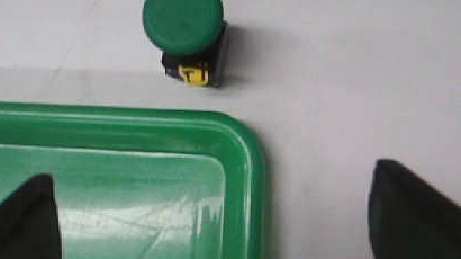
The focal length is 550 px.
the green tray at 160,188 depth (from camera) - 31.0 cm
the green tray at 160,188 lateral displacement - 3.1 cm to the left
